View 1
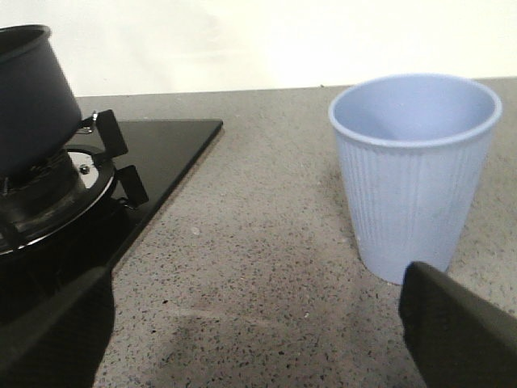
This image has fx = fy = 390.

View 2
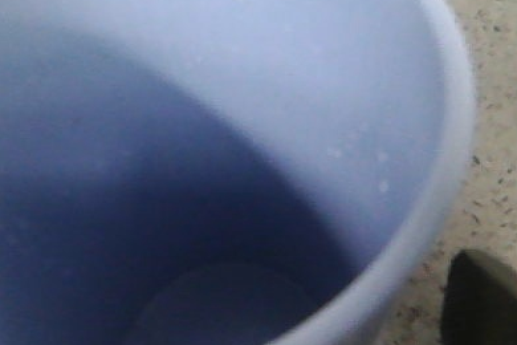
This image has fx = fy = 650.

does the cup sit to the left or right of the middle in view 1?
right
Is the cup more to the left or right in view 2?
left
